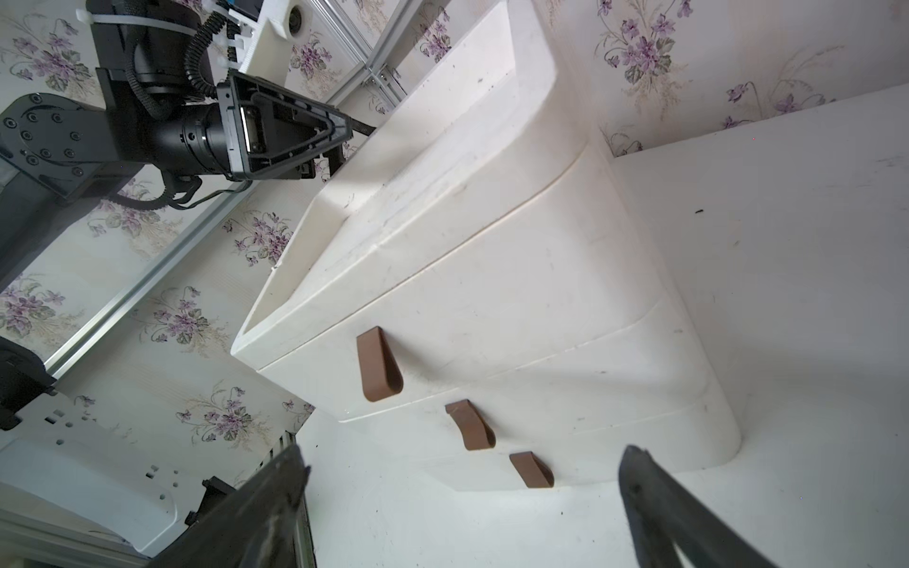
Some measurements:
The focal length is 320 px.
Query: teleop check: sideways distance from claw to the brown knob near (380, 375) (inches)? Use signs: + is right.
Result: -1.5
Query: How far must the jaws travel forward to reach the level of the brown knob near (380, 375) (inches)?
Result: 2.2
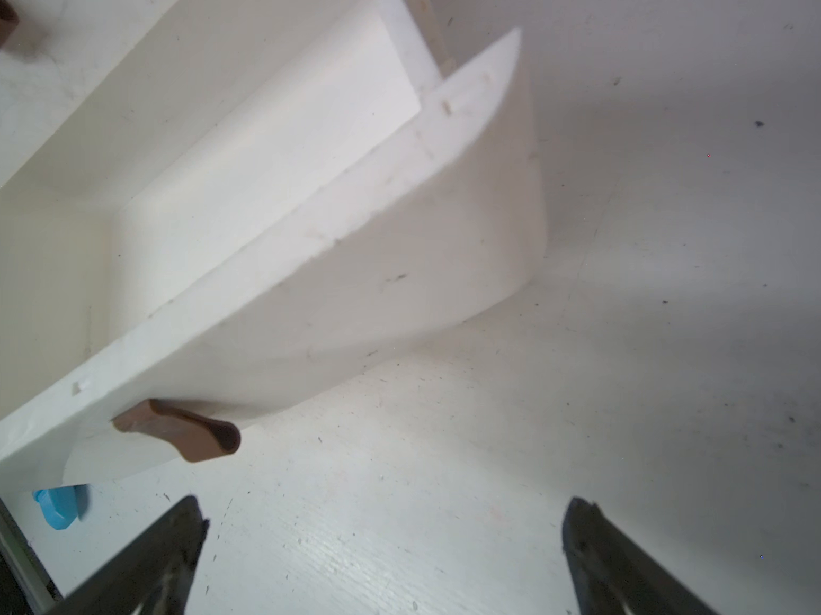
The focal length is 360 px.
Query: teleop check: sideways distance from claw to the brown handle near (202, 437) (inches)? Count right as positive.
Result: -2.4
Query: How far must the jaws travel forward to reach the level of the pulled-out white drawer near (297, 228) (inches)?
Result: 0.4
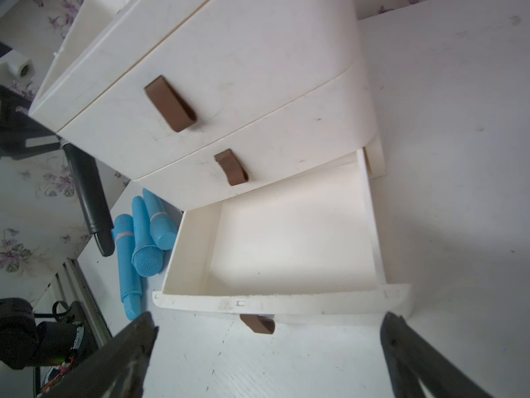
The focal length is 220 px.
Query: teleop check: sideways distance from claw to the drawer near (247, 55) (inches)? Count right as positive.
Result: -0.5
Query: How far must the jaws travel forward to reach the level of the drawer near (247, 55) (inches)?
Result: 4.4
